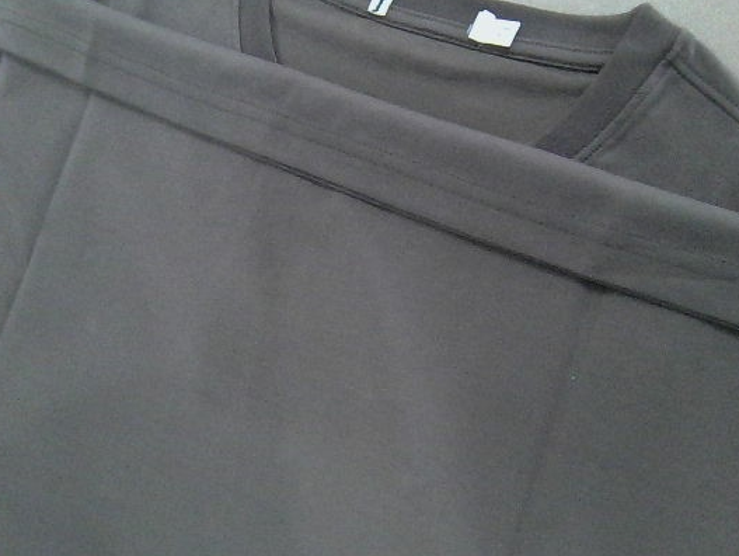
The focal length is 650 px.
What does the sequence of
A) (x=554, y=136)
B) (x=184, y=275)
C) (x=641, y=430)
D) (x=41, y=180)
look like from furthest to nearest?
(x=41, y=180), (x=184, y=275), (x=554, y=136), (x=641, y=430)

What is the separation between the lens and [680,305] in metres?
0.248

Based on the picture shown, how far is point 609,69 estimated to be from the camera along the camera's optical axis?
266 millimetres

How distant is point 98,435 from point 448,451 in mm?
163

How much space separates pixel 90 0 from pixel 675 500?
357 mm

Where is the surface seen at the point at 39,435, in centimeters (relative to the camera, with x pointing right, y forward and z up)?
(-15.9, 31.1, -7.6)

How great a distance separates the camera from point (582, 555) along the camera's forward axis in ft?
0.812

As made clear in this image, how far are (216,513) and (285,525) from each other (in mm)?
32

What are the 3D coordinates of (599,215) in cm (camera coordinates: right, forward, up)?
(9.2, 26.0, 2.5)

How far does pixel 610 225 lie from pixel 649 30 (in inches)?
3.19

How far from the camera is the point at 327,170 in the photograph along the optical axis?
29.3 cm

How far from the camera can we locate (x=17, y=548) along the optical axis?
30.6cm

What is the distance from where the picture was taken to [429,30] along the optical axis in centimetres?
28.9

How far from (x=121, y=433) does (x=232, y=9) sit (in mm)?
208

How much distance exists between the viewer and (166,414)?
0.971 ft

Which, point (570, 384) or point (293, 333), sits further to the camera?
point (293, 333)

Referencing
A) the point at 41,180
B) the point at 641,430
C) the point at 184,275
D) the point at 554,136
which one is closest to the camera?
the point at 641,430

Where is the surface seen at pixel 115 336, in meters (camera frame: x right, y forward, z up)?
(-0.121, 0.308, -0.028)

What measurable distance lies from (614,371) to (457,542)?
0.092 meters

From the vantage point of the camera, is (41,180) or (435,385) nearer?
(435,385)

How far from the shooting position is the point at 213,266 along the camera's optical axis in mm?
300

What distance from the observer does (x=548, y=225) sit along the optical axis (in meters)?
0.265
